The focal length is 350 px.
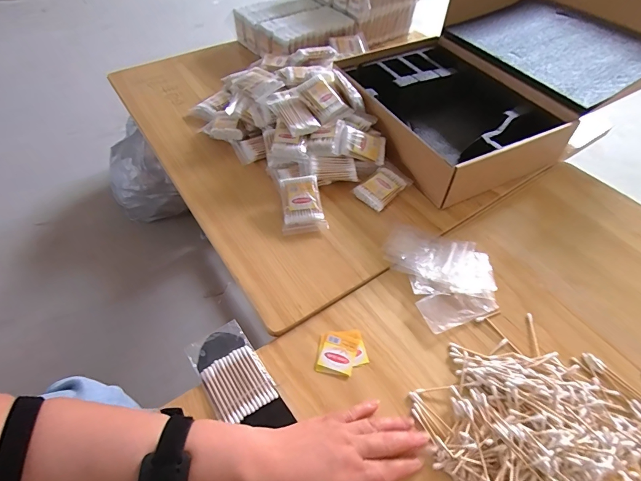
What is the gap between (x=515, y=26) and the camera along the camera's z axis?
74.3 centimetres

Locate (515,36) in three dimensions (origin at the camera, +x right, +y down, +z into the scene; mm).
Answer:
(393, -411, 715)

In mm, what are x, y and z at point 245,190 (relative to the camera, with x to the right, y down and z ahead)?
(-122, -81, 581)

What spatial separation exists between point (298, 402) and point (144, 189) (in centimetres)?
97.3

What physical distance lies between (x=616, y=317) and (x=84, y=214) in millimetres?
1455

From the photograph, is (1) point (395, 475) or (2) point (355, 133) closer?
(1) point (395, 475)

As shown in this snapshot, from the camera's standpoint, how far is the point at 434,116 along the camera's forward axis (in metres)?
0.673

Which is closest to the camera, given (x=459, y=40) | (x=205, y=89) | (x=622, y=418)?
(x=622, y=418)

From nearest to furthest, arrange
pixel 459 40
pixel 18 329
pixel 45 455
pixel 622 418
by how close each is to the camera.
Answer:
pixel 45 455, pixel 622 418, pixel 459 40, pixel 18 329

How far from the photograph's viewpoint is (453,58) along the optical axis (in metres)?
0.728

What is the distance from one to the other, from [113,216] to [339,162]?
1.027m

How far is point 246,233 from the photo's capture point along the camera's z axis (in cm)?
52.1

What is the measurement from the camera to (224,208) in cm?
56.2

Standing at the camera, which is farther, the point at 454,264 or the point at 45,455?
the point at 454,264

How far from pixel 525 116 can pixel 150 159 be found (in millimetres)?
1011

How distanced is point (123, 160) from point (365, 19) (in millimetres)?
815

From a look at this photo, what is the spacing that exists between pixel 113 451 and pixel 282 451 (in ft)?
0.434

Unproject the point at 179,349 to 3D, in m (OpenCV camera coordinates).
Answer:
(-0.419, 0.324, 1.052)

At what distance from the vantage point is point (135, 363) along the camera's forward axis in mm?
1036

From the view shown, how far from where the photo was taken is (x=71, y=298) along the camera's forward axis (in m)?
1.050

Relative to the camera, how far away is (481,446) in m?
0.341

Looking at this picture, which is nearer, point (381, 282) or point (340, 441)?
point (340, 441)

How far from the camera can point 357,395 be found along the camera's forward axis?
388 mm
